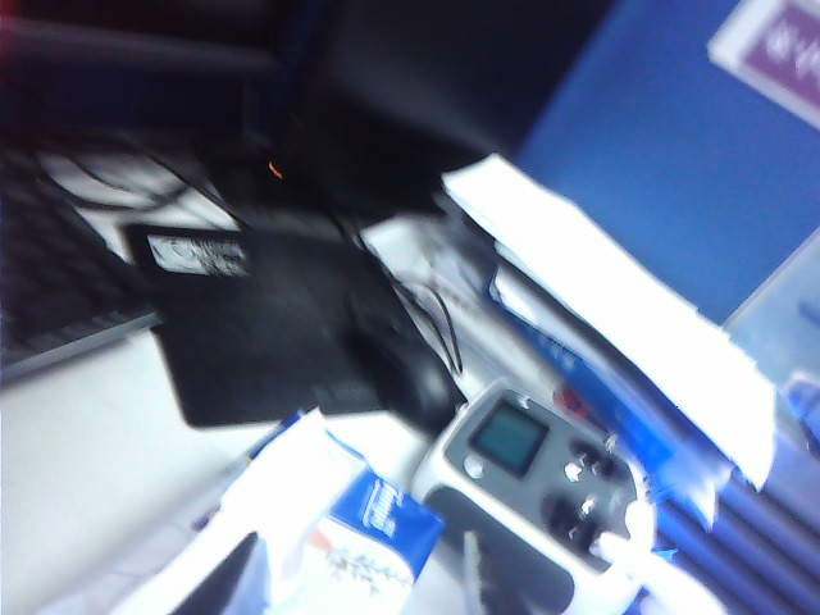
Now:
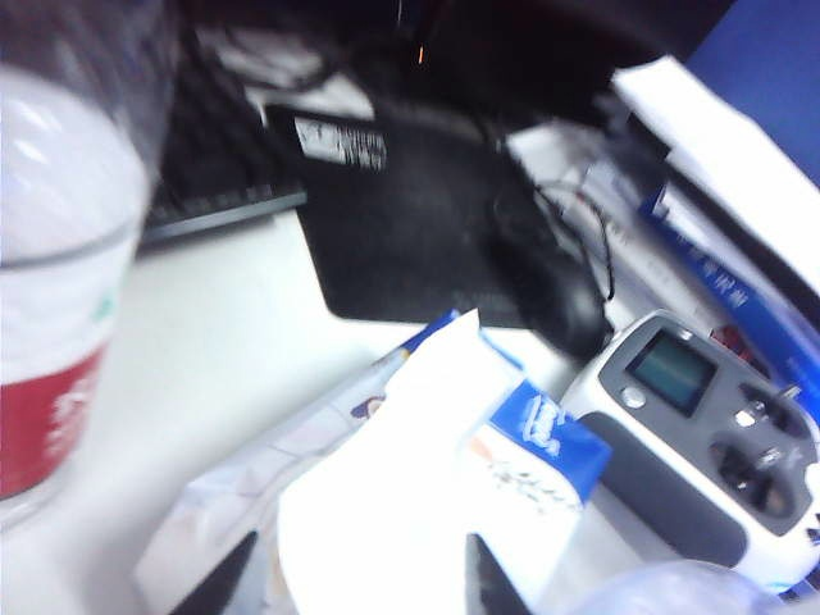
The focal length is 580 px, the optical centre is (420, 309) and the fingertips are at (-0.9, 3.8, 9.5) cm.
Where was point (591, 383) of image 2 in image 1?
[437, 458]
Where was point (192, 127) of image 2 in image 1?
[37, 267]
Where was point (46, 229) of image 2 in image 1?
out of view
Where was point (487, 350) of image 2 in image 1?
[331, 444]
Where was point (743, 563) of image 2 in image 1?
[572, 605]
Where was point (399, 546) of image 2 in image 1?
out of view
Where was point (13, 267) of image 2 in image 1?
out of view
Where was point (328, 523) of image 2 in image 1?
out of view
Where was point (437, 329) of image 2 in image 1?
[281, 432]
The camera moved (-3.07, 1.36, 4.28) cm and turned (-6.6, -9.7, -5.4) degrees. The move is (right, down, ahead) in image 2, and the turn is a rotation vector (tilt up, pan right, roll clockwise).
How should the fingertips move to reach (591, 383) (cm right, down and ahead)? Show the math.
In image 1: (437, 458)
Lens distortion: small
With the camera's turn undone = (437, 458) rotated by (6.6, 9.7, 5.4) degrees = (524, 396)
Disparity in x = 524 - 591 = -67 px
Pixels from centre = 524 - 420 = 104 px
Depth = (focal length * move right - pixels from centre * move ahead) / disparity = (580 * (-3.07) - 104 * 4.28) / (-67) = (-1780.6 - 445.12) / (-67) = -2225.72 / (-67) = 33.2 cm
Right of the camera = (x - centre x) * depth / focal length = (591 - 420) * 33.2 / 580 = 9.8 cm
Down from the camera = (y - centre y) * depth / focal length = (383 - 309) * 33.2 / 580 = 4.2 cm
Offset = (right, down, depth) - fingertips = (9.8, 4.2, 33.2) - (-0.9, 3.8, 9.5) = (10.7, 0.4, 23.7) cm
Would closing now pinch that exact spot? no
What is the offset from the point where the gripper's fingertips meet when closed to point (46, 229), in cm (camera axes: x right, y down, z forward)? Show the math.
In image 1: out of view, so can't triangulate
Depth ~ 10.3 cm
Right of the camera = (x - centre x) * depth / focal length = (46 - 420) * 10.3 / 580 = -6.6 cm
Down from the camera = (y - centre y) * depth / focal length = (229 - 309) * 10.3 / 580 = -1.4 cm
Offset = (right, down, depth) - fingertips = (-6.6, -1.4, 10.3) - (-0.9, 3.8, 9.5) = (-5.7, -5.2, 0.8) cm
Would closing now pinch that exact spot? no
